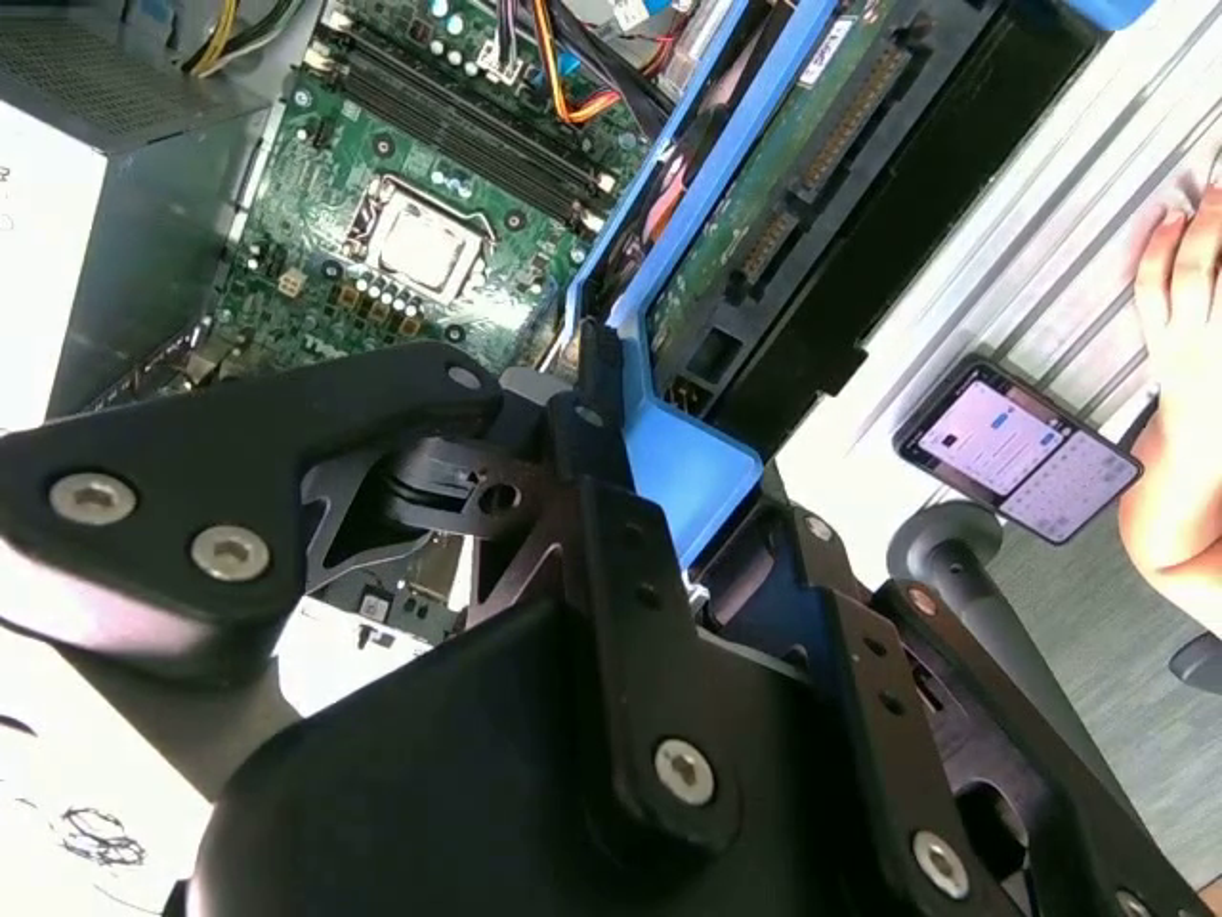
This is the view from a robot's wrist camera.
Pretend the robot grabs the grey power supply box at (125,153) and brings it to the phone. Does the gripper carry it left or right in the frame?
Right.

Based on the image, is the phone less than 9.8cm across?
Yes.

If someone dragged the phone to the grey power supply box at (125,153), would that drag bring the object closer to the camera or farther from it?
Closer.

